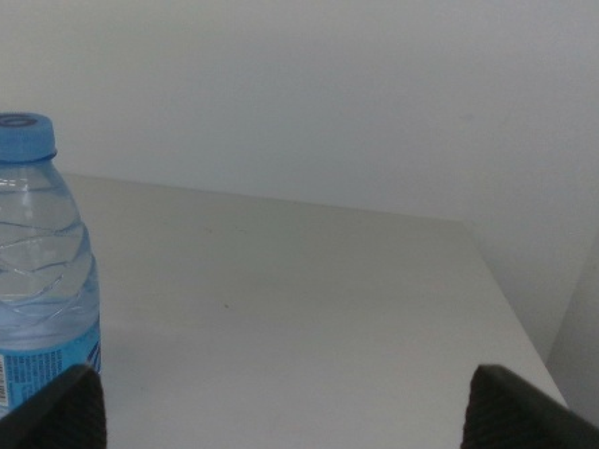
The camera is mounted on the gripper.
how far is the hand from the bottle at pixel column 28, row 277 at the finger tips
Tell me briefly. Answer: I'd put it at 7.7 inches.
